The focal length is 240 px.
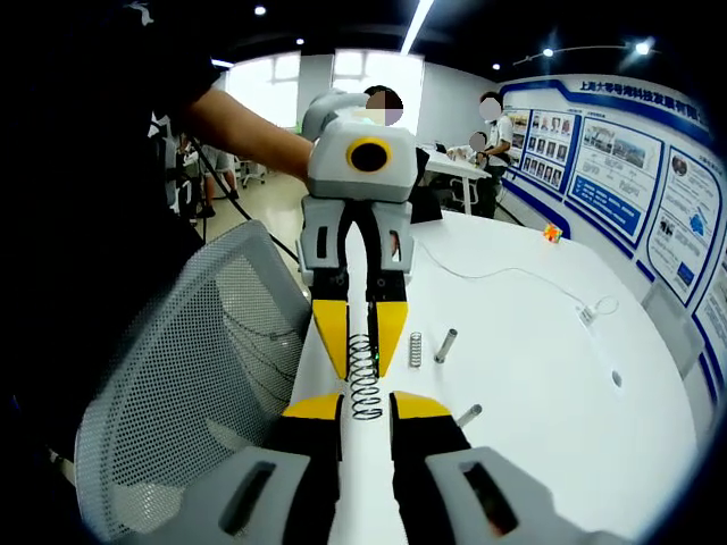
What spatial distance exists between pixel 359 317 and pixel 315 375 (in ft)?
0.387

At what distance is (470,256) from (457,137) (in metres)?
4.430

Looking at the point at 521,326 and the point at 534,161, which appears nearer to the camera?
the point at 521,326

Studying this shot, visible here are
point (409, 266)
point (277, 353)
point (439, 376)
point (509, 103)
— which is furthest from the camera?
point (509, 103)

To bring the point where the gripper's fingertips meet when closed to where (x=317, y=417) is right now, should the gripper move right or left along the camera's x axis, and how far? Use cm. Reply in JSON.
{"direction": "left", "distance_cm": 2.3}

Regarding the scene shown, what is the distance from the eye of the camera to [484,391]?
26.7 centimetres

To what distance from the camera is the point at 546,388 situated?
0.854 feet

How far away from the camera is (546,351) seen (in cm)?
31.9

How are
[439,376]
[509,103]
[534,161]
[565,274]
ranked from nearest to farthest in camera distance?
1. [439,376]
2. [565,274]
3. [534,161]
4. [509,103]

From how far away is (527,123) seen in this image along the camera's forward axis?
2.445 m

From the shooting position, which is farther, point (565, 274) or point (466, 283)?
point (565, 274)

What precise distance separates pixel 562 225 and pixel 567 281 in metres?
2.433

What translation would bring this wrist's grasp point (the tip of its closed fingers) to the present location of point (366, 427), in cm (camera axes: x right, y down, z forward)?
(-0.6, 9.7, 10.1)

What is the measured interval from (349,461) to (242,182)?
4.449 metres

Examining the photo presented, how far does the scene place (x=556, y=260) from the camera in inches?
23.85

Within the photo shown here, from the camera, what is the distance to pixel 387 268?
0.159 metres

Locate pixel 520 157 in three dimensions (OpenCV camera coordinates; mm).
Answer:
(2387, -1939, 2819)

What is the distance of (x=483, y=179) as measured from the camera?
6.995ft

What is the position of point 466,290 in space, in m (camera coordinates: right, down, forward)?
(0.190, 0.017, 0.436)

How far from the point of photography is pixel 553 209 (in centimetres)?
223.8

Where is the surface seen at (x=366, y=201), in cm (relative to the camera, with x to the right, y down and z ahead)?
(-0.1, -6.0, 17.5)

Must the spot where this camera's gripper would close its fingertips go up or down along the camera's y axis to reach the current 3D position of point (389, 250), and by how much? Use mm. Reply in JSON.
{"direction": "up", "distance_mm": 83}

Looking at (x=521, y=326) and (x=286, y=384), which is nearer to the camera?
(x=286, y=384)

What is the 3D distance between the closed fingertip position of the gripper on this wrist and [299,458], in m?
0.080

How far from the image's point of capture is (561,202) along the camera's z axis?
2064 millimetres

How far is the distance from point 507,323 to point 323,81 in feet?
16.355

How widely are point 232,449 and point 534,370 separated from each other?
423 mm
